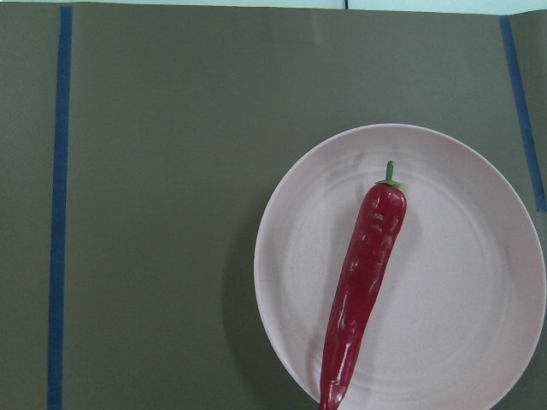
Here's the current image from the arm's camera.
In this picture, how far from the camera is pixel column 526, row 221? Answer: 313 mm
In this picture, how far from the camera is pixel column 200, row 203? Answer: 315 mm
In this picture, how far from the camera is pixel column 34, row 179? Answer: 303 mm
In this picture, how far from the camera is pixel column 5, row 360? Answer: 278 mm
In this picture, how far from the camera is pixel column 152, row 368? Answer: 289 mm
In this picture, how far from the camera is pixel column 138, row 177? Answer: 313 mm
